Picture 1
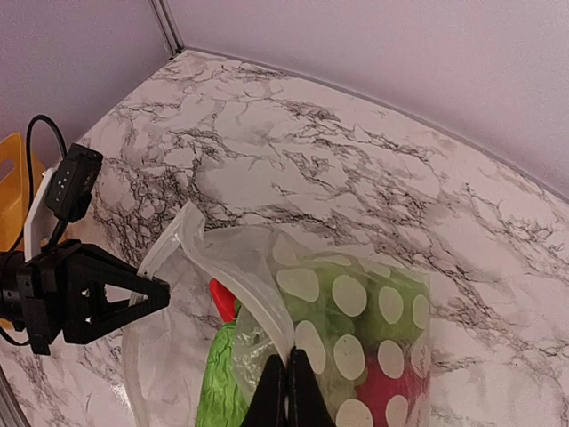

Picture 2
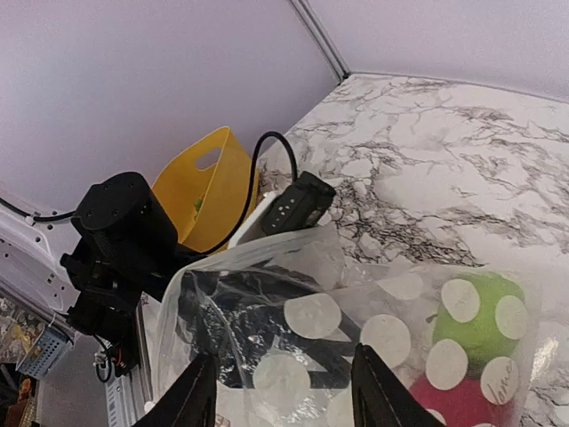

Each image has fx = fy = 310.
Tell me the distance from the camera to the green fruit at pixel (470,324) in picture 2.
149 millimeters.
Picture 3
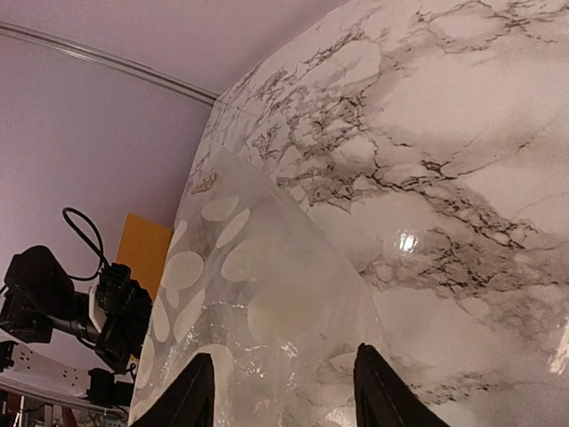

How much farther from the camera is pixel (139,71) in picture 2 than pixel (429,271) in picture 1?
246 millimeters.
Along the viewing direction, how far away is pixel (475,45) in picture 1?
290 millimeters.
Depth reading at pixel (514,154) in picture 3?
100 millimeters.
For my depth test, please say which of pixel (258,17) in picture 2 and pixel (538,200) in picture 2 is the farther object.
Pixel (258,17) in picture 2.
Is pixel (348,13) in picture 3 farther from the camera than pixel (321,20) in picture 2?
No.
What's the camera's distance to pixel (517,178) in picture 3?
97 millimeters.
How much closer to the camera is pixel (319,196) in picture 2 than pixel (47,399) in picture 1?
78 millimeters.
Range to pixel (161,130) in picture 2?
624 millimeters.
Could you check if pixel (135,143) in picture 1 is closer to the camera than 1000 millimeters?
Yes.
